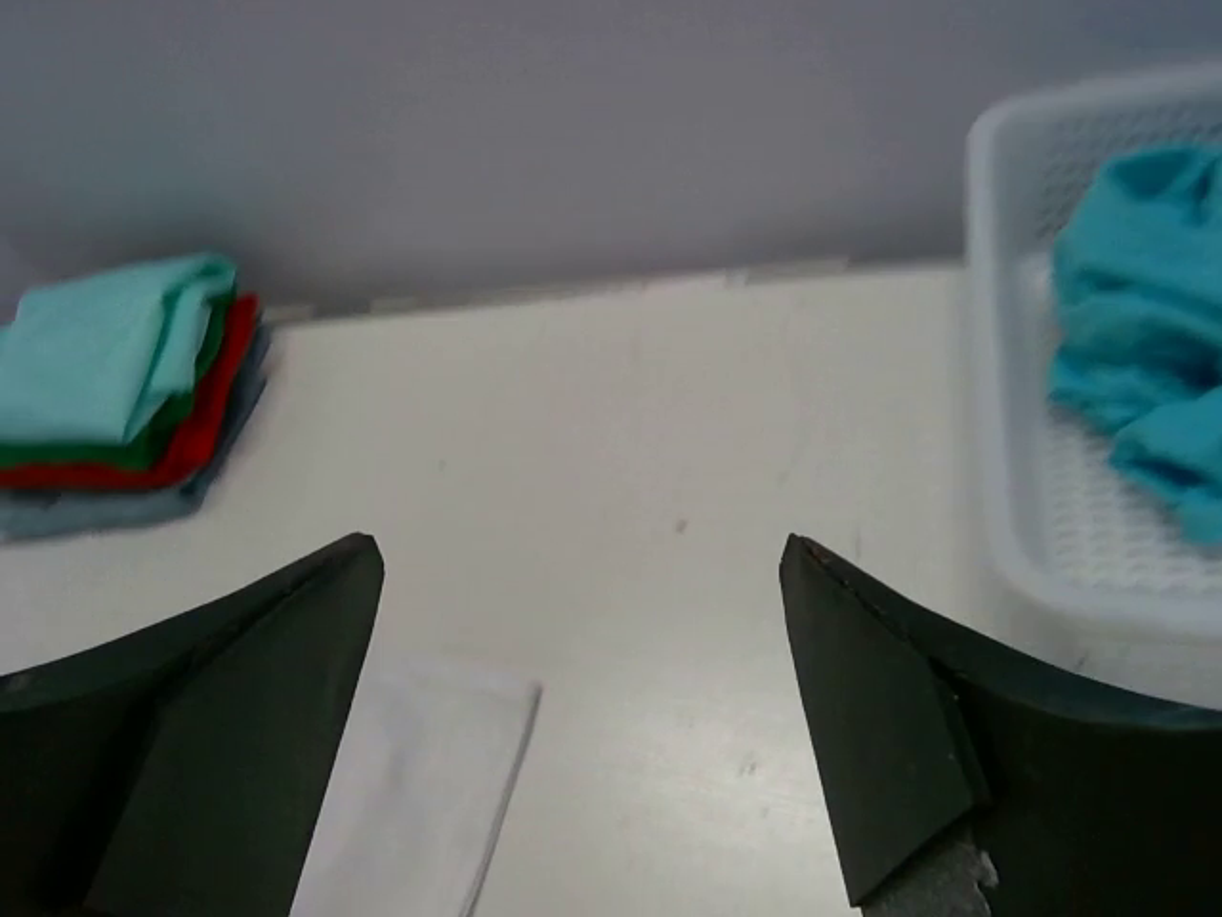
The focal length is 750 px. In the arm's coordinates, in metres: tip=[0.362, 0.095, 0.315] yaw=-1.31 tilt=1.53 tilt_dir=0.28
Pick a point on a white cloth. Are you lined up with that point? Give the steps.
White cloth: at (440, 734)
Where the gripper would land if it went straight down: (781, 834)
Gap right in the picture ≈ -0.202 m
Gap up in the picture ≈ 0.066 m
Picture right, in the arm's axes = (cos(yaw), sin(yaw)) = (cos(-1.31), sin(-1.31)) = (0.258, -0.966)
Picture up, in the arm's axes = (-sin(yaw), cos(yaw)) = (0.966, 0.258)
Move = gap right × picture right + gap up × picture up = -0.202 × (0.258, -0.966) + 0.066 × (0.966, 0.258) = (0.012, 0.212) m
New position = tip + move = (0.362, 0.095) + (0.012, 0.212) = (0.374, 0.307) m
Distance to move = √(0.012² + 0.212²) = 0.212 m
Lined up (within 0.02 m)? 0.212 ≥ 0.02, so no
